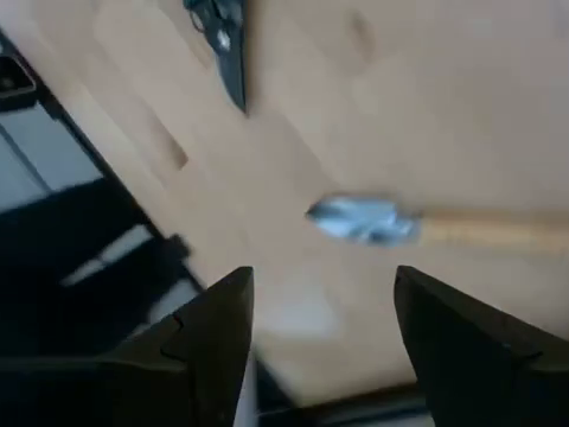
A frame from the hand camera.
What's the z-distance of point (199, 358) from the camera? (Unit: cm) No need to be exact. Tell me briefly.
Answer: The distance from the camera to point (199, 358) is 6 centimetres.
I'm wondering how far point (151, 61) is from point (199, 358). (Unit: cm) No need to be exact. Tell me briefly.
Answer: Going straight from point (199, 358) to point (151, 61) covers 30 centimetres.
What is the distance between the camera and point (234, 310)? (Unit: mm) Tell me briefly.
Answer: Along the camera's viewing axis, point (234, 310) is 81 millimetres out.
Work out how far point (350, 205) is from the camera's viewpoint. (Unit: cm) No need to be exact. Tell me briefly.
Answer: From where the picture was taken, point (350, 205) is about 26 centimetres away.
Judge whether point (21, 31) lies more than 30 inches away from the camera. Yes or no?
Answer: no
